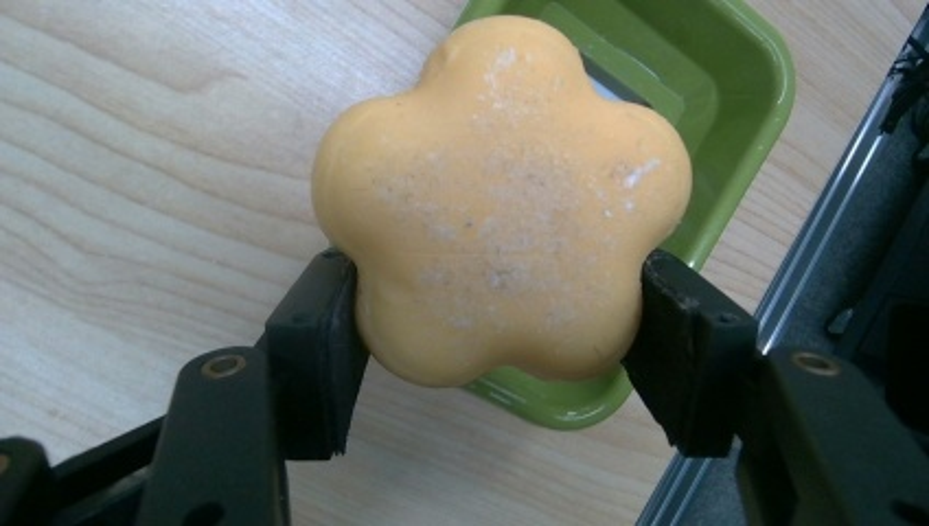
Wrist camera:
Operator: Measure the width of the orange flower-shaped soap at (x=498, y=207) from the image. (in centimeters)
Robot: 5.8 centimeters
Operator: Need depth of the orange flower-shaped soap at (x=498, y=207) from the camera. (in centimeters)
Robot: 7.1 centimeters
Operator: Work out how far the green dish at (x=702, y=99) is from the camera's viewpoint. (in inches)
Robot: 6.3 inches
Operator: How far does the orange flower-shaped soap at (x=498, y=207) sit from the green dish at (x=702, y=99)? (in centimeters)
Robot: 12.5 centimeters
